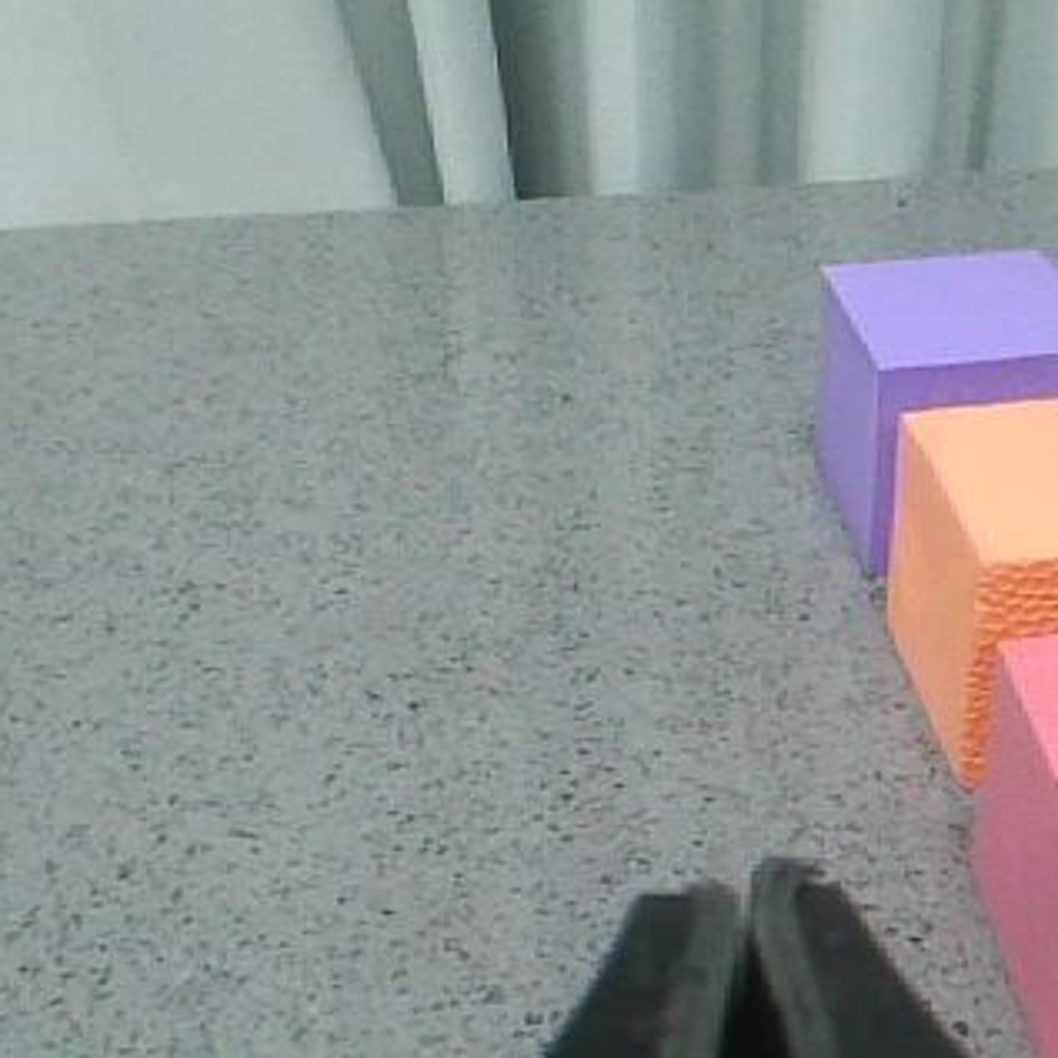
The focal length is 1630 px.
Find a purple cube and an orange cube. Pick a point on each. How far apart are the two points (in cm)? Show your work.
Purple cube: pixel (989, 325), depth ≈ 40.7 cm
Orange cube: pixel (1056, 515), depth ≈ 33.5 cm
Difference in the image plane ≈ 5.2 cm
Depth difference = 40.7 − 33.5 = 7.2 cm
Distance = √(difference in the image plane² + depth difference²) = √(5.2² + 7.2²) = 8.9 cm
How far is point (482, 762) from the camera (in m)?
0.363
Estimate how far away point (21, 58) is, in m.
0.582
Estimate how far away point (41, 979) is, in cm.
31.3
